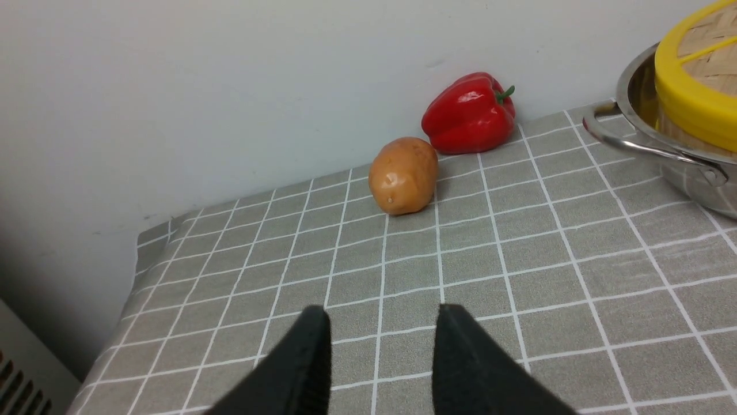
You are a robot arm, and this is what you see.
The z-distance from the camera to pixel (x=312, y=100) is 57.2 centimeters.
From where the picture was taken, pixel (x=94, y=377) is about 43.2 centimeters away.
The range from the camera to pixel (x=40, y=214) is 67.8 centimeters.
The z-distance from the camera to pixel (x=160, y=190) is 64.8 centimeters.
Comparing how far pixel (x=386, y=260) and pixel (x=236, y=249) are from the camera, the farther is pixel (x=236, y=249).
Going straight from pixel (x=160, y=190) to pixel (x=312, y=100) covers 23.1 centimeters.
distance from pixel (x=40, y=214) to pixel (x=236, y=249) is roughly 32.6 centimeters
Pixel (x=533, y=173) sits 47.7 centimeters from the camera.
